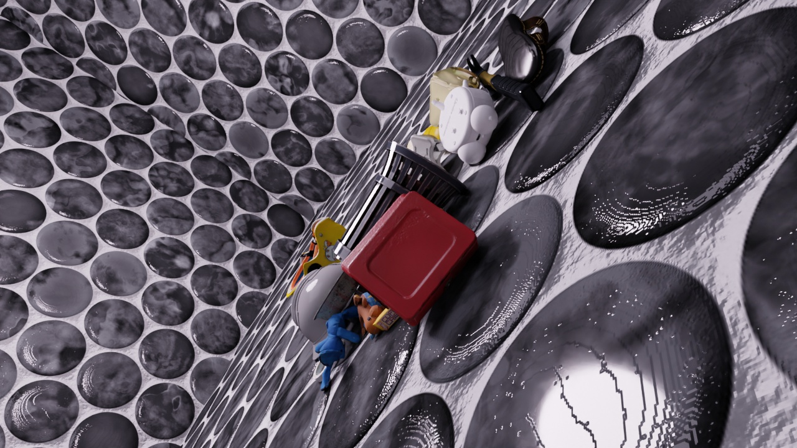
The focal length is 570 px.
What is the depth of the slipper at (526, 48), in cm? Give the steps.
Edge pixels: (528, 18), (528, 83)
True size across the view ≈ 12.9 cm
Size in pixels = 83 - 18 = 65 px
Distance from the camera = focal length × true size / size in pixels = 570 × 12.9 / 65 = 113.1 cm
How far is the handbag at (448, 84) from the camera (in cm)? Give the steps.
Edge pixels: (429, 123), (478, 78)
True size across the view ≈ 13.9 cm
Size in pixels = √((478 - 429)² + (123 - 78)²) = 67 px
Distance from the camera = focal length × true size / size in pixels = 570 × 13.9 / 67 = 118.3 cm
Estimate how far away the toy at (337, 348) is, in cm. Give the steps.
Edge pixels: (355, 306), (321, 390)
True size across the view ≈ 16.9 cm
Size in pixels = √((355 - 321)² + (390 - 306)²) = 91 px
Distance from the camera = focal length × true size / size in pixels = 570 × 16.9 / 91 = 105.9 cm
